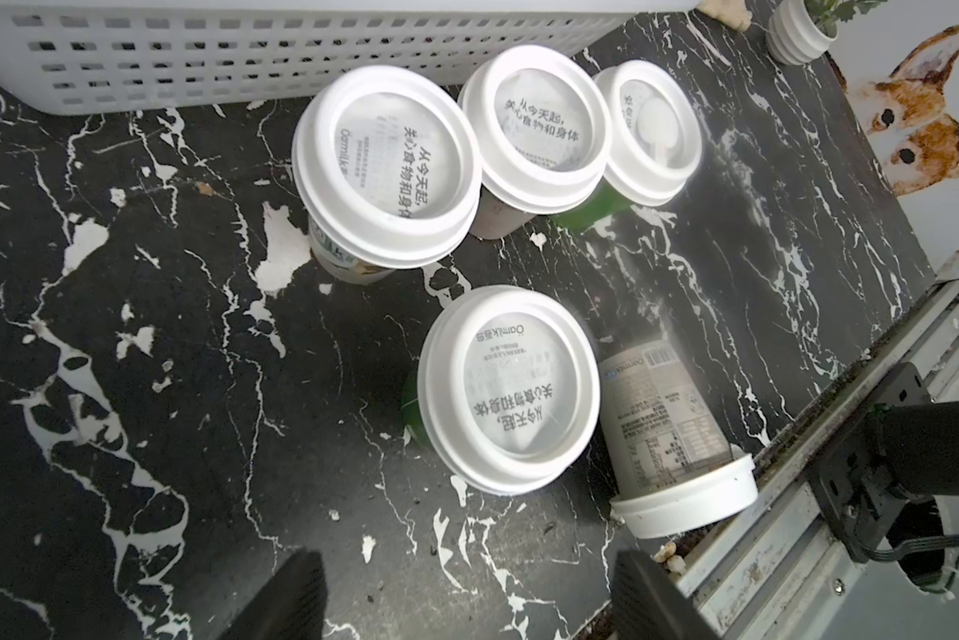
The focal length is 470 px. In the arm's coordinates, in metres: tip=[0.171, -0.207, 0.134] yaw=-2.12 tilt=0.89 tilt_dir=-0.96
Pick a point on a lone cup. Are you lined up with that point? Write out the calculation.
Lone cup: pixel (510, 387)
Going straight down, the gripper lands at: (342, 522)
Error right in the image ~ 0.044 m
Error up in the image ~ 0.047 m
Image right, in the arm's axes = (cos(yaw), sin(yaw)) = (cos(-2.12), sin(-2.12)) = (-0.522, -0.853)
Image up, in the arm's axes = (-sin(yaw), cos(yaw)) = (0.853, -0.522)
Move = error right * image right + error up * image up = 0.044 * (-0.522, -0.853) + 0.047 * (0.853, -0.522) = (0.017, -0.062) m
Target = tip + move = (0.171, -0.207) + (0.017, -0.062) = (0.188, -0.269) m
Length of the move = sqrt(0.017**2 + (-0.062)**2) = 0.064 m
Lined up (within 0.02 m)? 0.064 >= 0.02, so no
